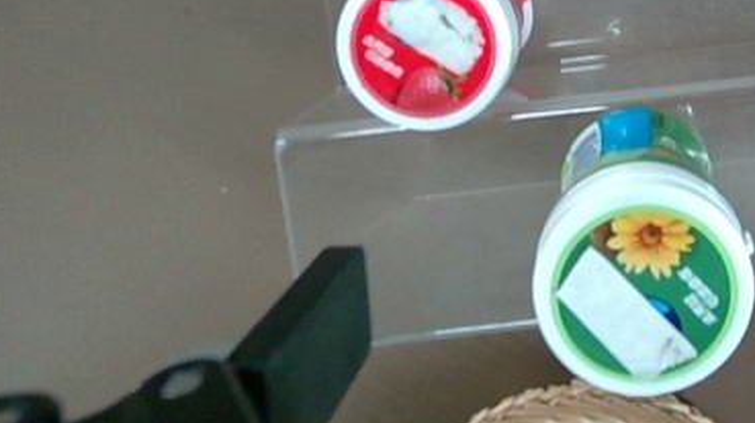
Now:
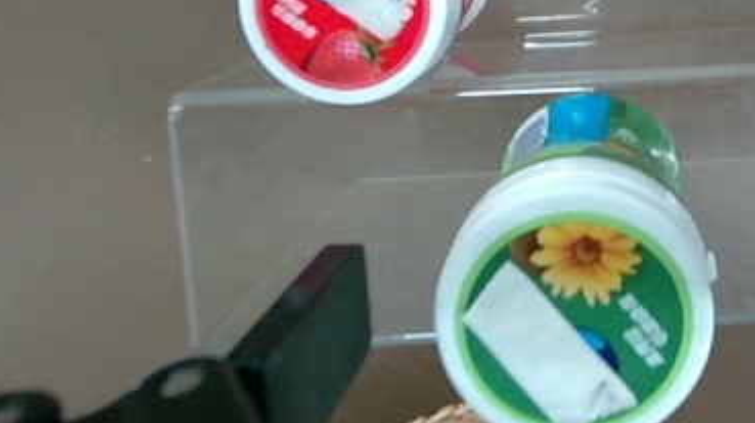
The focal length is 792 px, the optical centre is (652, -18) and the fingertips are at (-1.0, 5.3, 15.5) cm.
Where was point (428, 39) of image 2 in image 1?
[496, 72]
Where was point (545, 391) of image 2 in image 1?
[624, 348]
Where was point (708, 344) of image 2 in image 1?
[750, 307]
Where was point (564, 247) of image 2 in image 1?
[633, 233]
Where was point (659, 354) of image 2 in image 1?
[713, 314]
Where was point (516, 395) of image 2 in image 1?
[602, 354]
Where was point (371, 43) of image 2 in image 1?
[449, 78]
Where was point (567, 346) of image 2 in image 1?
[640, 311]
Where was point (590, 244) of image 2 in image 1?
[653, 229]
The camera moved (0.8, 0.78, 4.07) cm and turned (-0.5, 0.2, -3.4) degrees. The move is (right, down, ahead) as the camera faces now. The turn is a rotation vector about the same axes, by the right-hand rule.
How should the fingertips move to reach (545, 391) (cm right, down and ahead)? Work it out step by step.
Same point in image 1: (624, 348)
Lens distortion: small
With the camera's turn undone = (624, 348) rotated by (0.5, -0.2, 3.4) degrees = (600, 337)
Shift in x = 600 − 545 = 55 px
Pixels from centre = 600 − 652 = -52 px
Depth = (focal length × move right − pixels from centre × move ahead) ÷ shift = (792 × 0.8 − (-52) × 4.07) ÷ 55 = (633.6 − (-211.64)) ÷ 55 = 845.24 ÷ 55 = 15.4 cm
Right of the camera = (x − centre x) × depth ÷ focal length = (545 − 652) × 15.4 ÷ 792 = -2.1 cm
Down from the camera = (y − centre y) × depth ÷ focal length = (391 − (-18)) × 15.4 ÷ 792 = 8.0 cm
From the fingertips = (right, down, depth) − fingertips = (-2.1, 8.0, 15.4) − (-1.0, 5.3, 15.5) = (-1.1, 2.7, -0.1) cm
If I closed now, would that point be between the fingertips? no
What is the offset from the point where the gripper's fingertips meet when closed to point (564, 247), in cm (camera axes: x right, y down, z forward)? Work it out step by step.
Same point in image 1: (633, 233)
Lens distortion: small
With the camera's turn undone = (633, 233) rotated by (0.5, -0.2, 3.4) degrees = (616, 224)
Shift in x = 616 − 564 = 52 px
Pixels from centre = 616 − 652 = -36 px
Depth = (focal length × move right − pixels from centre × move ahead) ÷ shift = (792 × 0.8 − (-36) × 4.07) ÷ 52 = (633.6 − (-146.52)) ÷ 52 = 780.12 ÷ 52 = 15.0 cm
Right of the camera = (x − centre x) × depth ÷ focal length = (564 − 652) × 15.0 ÷ 792 = -1.7 cm
Down from the camera = (y − centre y) × depth ÷ focal length = (247 − (-18)) × 15.0 ÷ 792 = 5.0 cm
From the fingertips = (right, down, depth) − fingertips = (-1.7, 5.0, 15.0) − (-1.0, 5.3, 15.5) = (-0.7, -0.3, -0.5) cm
If I closed now, would that point be between the fingertips? yes
